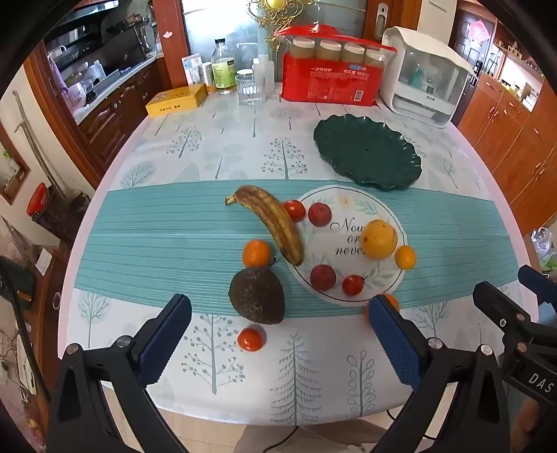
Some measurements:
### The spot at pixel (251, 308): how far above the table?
2 inches

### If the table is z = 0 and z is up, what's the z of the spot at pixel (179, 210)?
0 inches

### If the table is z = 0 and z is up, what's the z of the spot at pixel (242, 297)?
2 inches

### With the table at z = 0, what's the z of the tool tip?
6 inches

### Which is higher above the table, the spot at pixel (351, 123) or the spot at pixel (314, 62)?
The spot at pixel (314, 62)

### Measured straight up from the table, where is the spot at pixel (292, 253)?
1 inch

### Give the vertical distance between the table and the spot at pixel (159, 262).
0 inches

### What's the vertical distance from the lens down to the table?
11 inches

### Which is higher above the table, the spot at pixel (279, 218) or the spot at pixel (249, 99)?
The spot at pixel (279, 218)

